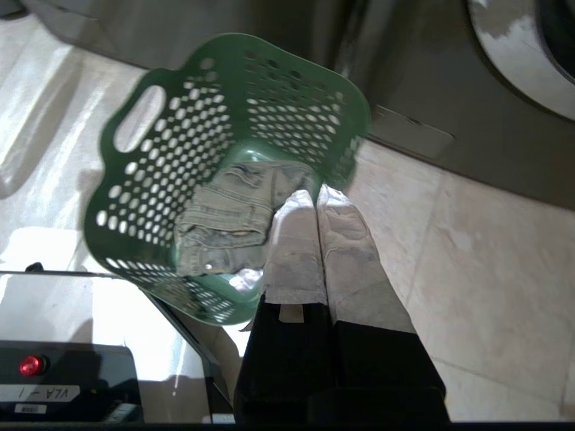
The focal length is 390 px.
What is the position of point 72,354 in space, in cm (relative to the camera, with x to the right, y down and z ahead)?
(-27.1, 17.4, 47.6)

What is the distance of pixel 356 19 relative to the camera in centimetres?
57.0

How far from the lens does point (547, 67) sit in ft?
1.485

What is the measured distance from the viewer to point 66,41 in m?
0.836

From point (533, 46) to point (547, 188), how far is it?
39.0 centimetres

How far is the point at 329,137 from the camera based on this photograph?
658 millimetres

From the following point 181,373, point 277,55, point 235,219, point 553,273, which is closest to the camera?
point 181,373

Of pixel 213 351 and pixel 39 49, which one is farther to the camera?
pixel 39 49

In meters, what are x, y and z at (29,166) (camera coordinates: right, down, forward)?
(-0.548, -0.105, 0.803)

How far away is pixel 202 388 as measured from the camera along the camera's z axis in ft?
1.544

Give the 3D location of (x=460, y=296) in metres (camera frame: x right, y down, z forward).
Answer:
(0.338, 0.159, 0.759)

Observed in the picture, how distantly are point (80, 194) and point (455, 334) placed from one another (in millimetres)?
802

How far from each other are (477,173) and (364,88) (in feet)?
0.956

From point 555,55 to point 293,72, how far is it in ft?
1.058

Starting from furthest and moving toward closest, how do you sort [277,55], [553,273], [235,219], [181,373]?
[553,273] → [235,219] → [277,55] → [181,373]

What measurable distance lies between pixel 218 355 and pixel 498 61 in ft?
2.138

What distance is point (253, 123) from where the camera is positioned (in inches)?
29.55

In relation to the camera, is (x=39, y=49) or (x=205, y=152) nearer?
(x=205, y=152)

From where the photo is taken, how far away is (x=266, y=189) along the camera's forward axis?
2.319ft

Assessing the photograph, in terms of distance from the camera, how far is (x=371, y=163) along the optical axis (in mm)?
819

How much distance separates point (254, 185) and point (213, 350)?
1.061 ft

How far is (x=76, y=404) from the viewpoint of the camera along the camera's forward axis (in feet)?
1.506
